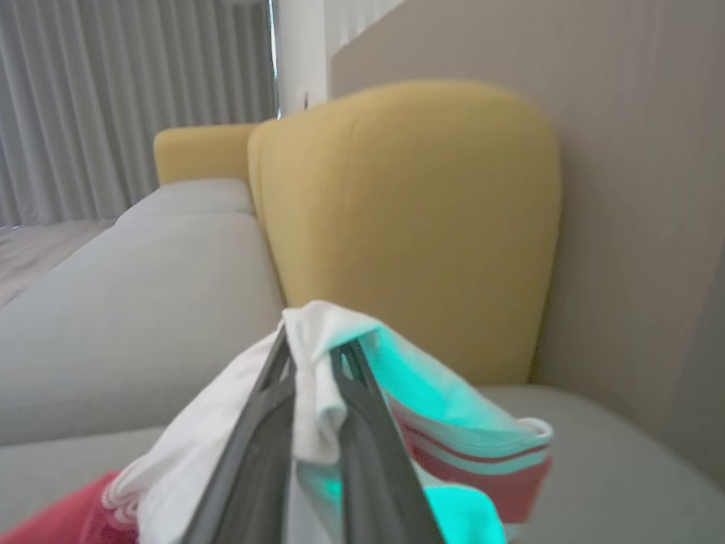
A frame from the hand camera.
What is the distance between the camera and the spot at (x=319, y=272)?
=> About 0.48 m
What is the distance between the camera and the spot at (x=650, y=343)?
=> About 0.44 m
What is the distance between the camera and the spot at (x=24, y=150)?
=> About 2.90 m
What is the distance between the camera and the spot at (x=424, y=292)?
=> About 0.47 m
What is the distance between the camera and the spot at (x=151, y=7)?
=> About 2.93 m
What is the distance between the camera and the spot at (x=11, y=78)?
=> About 2.73 m
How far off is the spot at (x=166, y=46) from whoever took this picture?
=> About 3.04 m
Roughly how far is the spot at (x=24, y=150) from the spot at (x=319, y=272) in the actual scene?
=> About 3.73 m
